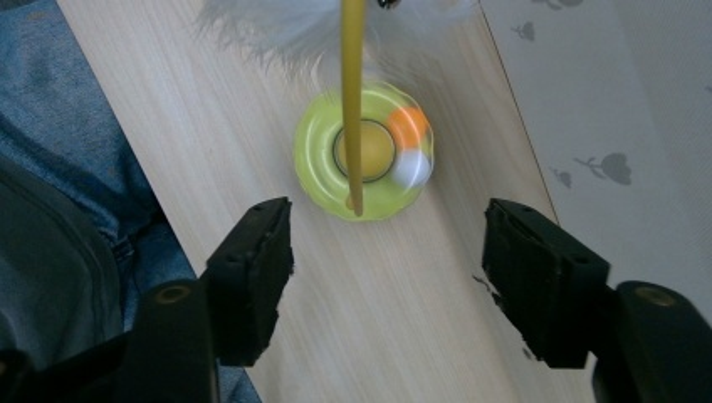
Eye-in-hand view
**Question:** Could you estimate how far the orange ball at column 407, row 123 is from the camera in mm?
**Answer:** About 211 mm

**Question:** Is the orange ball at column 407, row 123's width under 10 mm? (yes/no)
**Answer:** No

